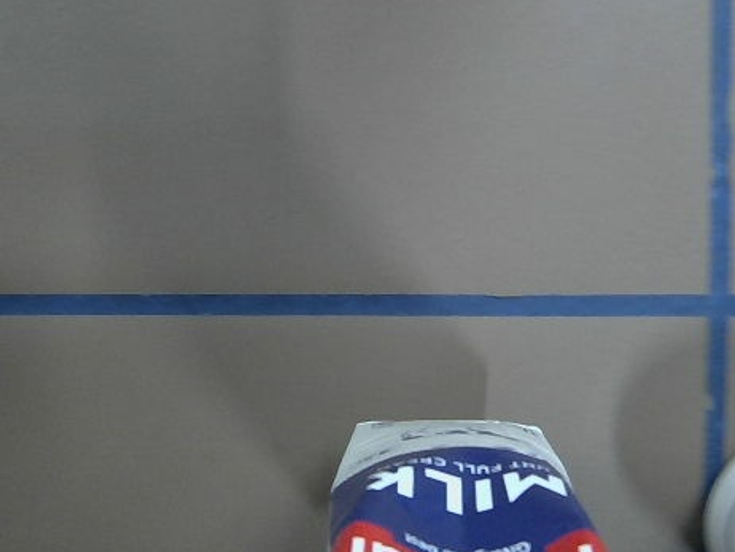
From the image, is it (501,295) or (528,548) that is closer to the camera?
(528,548)

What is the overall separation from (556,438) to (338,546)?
0.541 ft

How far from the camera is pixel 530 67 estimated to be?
0.328 metres

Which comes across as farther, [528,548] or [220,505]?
[220,505]

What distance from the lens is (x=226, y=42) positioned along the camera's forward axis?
0.338m

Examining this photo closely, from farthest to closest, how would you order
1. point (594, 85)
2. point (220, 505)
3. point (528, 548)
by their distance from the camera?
point (220, 505) > point (594, 85) > point (528, 548)

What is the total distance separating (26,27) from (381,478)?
0.264 meters

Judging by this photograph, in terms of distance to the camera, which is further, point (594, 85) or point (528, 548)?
point (594, 85)

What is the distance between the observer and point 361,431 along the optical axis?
278mm

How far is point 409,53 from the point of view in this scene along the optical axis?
0.332 metres

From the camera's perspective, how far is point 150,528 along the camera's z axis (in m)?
0.351

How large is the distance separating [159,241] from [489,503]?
203 mm

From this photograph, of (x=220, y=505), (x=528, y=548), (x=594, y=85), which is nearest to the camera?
(x=528, y=548)

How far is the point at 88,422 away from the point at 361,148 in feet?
0.586

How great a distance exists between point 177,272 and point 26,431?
0.103 m

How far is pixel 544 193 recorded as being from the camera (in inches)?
13.03

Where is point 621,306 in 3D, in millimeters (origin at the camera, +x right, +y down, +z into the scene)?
(115, 14, 331)

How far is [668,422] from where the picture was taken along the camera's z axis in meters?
0.332

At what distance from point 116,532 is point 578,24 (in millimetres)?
314

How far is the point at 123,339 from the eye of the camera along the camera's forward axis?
0.348 m

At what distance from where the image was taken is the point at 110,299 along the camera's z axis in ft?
1.137

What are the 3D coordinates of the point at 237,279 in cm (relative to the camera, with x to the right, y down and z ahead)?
(-5.9, 0.1, 34.3)

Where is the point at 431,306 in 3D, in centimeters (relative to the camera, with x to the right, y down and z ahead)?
(3.0, 1.4, 33.7)
